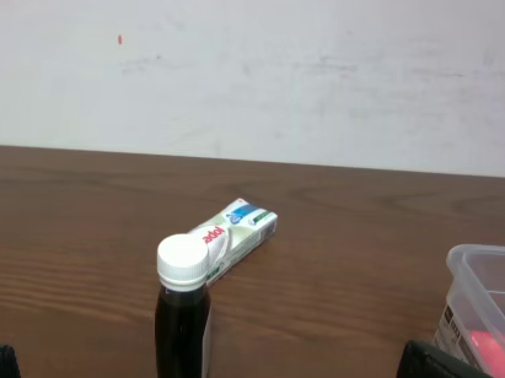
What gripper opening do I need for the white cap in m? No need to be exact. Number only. 0.03
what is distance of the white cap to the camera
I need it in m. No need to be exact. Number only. 0.23
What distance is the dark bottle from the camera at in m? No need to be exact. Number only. 0.23
